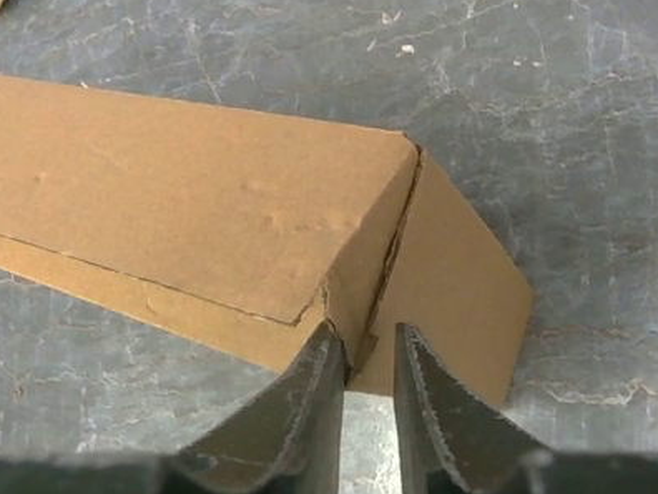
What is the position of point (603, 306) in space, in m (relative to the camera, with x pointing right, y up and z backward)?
(0.129, -0.028, -0.295)

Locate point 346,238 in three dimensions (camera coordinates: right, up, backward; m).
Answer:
(0.004, 0.002, -0.143)

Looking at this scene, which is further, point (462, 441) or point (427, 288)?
point (427, 288)

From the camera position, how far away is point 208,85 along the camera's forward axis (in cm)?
42.9

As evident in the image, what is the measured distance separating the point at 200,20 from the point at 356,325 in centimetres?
34.9

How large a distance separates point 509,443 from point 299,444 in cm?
2.6

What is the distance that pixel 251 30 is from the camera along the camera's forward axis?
419 mm

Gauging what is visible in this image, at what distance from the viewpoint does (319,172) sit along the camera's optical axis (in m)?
0.158

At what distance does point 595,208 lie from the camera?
0.996 feet

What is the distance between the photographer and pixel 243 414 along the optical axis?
9.4 cm

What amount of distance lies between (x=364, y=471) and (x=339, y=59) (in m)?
0.233

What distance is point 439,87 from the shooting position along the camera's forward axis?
353 mm

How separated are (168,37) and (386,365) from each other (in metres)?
0.358

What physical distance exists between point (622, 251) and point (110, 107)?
0.749 ft

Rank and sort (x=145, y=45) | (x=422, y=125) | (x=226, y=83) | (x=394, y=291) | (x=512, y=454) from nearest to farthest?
(x=512, y=454) → (x=394, y=291) → (x=422, y=125) → (x=226, y=83) → (x=145, y=45)

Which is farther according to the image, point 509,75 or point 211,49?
point 211,49

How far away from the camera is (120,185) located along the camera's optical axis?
175 millimetres

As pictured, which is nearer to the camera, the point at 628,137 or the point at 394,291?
the point at 394,291

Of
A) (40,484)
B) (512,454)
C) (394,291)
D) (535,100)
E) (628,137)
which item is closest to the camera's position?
(40,484)

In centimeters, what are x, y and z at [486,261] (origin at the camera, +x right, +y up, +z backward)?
(5.5, -0.5, -22.4)

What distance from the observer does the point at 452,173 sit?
341 mm

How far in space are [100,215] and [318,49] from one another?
0.255m

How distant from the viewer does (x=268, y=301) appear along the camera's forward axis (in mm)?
139
